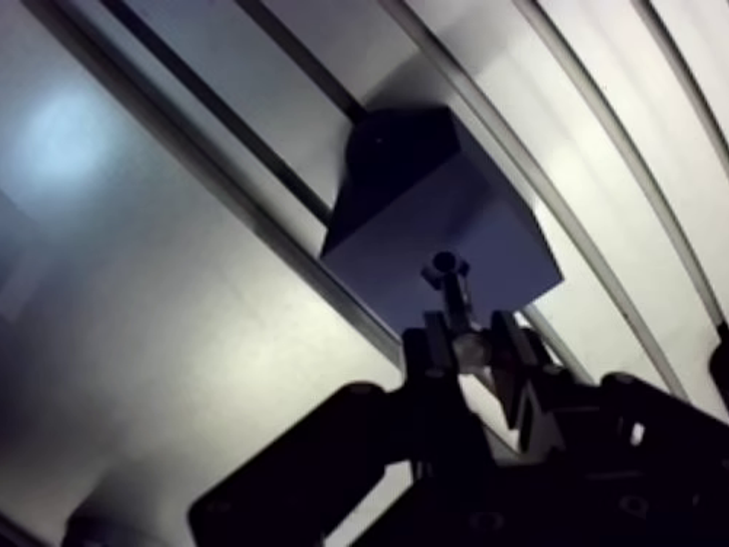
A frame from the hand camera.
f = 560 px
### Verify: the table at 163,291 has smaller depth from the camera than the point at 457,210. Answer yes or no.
No

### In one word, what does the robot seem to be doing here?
Grasping

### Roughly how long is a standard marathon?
A marathon is about 42.2 kilometres long.

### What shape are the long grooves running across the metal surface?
They are long, narrow strips that look curved towards the right of the view.

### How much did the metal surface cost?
Can't tell from a photo.

